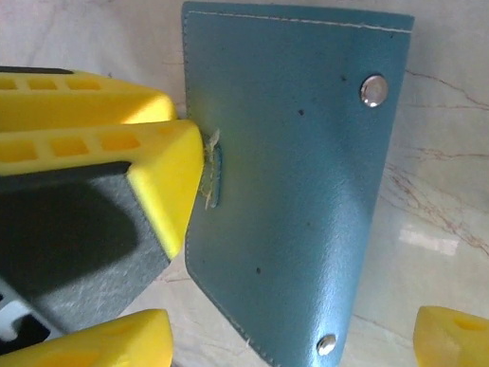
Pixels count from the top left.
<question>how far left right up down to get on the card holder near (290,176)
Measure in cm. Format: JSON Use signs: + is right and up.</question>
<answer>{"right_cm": 0.0, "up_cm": 3.2}</answer>
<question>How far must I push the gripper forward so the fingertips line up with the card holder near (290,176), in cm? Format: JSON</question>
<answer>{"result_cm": 2.0}</answer>
